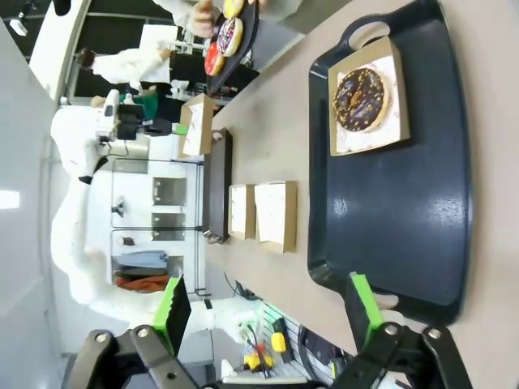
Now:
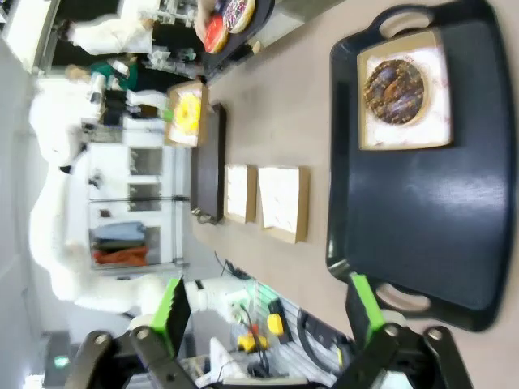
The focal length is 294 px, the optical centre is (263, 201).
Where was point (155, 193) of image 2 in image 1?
[178, 223]
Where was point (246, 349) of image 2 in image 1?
[251, 368]
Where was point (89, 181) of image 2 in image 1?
[113, 209]
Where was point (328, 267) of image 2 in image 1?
[310, 272]
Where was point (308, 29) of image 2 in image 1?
[295, 54]
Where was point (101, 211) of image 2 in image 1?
[125, 239]
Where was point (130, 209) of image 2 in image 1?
[154, 238]
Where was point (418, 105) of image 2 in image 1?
[379, 108]
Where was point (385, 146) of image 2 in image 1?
[353, 151]
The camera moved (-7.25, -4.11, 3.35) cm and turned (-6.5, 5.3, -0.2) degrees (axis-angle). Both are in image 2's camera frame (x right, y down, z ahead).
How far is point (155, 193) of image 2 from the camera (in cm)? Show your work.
Match in image 1: (178, 223)
Lens distortion: too large to triangulate
Depth by eye ≈ 395.7 cm
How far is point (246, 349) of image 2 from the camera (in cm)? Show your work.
Match in image 1: (251, 368)
Lens distortion: too large to triangulate
Depth by eye ≈ 92.8 cm
